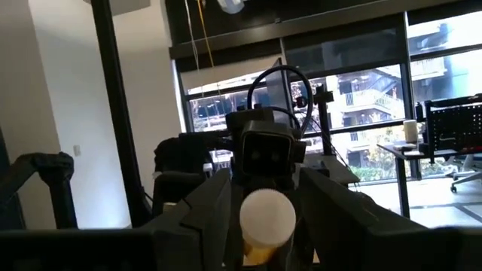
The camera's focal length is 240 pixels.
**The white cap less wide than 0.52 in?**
no

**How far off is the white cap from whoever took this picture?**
about 4.4 in

